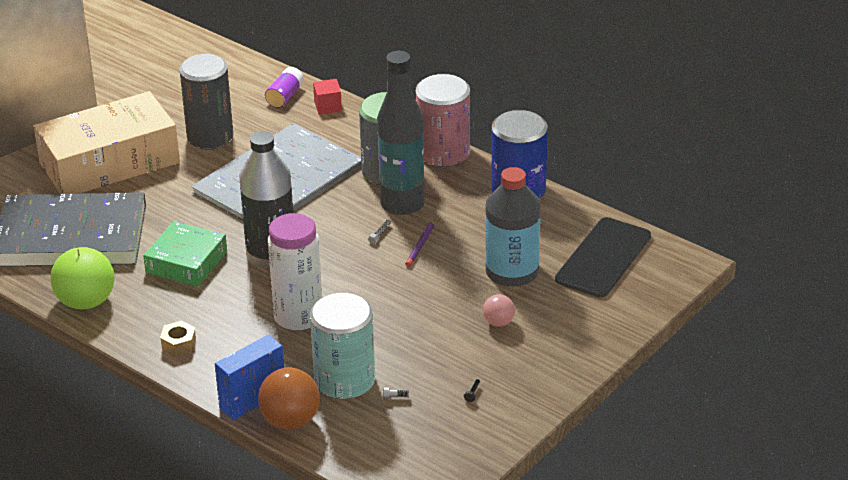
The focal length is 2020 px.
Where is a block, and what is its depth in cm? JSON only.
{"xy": [327, 96], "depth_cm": 288.6}
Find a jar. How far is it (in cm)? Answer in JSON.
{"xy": [294, 269], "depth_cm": 245.5}
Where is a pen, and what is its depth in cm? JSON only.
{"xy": [419, 244], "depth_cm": 264.4}
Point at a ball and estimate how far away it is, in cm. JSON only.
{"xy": [498, 310], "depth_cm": 249.6}
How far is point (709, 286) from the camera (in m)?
2.580
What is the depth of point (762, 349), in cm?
373.8
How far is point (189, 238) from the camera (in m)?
2.628
